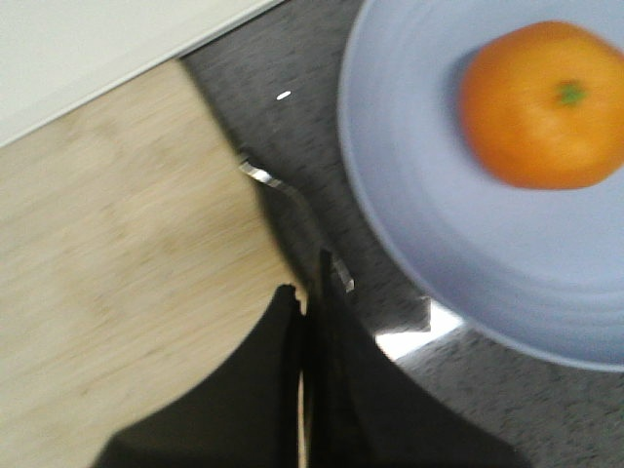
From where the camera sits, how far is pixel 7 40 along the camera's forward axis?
0.871ft

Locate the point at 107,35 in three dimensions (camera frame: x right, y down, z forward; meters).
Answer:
(-0.111, -0.095, 0.260)

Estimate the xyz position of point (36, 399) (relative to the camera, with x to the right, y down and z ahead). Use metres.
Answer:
(-0.134, 0.091, 0.234)

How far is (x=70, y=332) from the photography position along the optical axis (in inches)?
9.28

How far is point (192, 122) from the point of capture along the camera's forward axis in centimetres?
23.9

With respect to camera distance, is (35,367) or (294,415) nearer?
(294,415)

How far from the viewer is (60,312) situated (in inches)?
9.33

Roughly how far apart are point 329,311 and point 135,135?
0.589 ft

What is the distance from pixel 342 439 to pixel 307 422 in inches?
1.46

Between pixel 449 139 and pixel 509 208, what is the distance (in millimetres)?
45

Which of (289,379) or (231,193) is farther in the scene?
(231,193)

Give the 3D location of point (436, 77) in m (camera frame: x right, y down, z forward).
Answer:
(0.064, -0.070, 0.249)

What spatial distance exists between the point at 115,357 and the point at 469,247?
182 millimetres

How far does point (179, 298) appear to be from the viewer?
0.767 feet

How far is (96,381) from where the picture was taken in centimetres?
23.3

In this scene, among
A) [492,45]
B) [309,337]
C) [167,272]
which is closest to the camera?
[309,337]

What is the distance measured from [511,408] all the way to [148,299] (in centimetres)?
18.4

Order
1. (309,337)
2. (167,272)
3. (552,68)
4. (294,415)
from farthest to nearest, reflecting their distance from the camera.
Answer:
(167,272)
(552,68)
(309,337)
(294,415)

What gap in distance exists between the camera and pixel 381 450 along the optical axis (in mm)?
56

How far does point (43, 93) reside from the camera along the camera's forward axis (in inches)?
10.28

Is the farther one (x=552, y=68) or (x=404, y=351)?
(x=404, y=351)

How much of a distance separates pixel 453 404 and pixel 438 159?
0.400 feet

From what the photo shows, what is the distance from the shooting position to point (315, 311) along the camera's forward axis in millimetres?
111
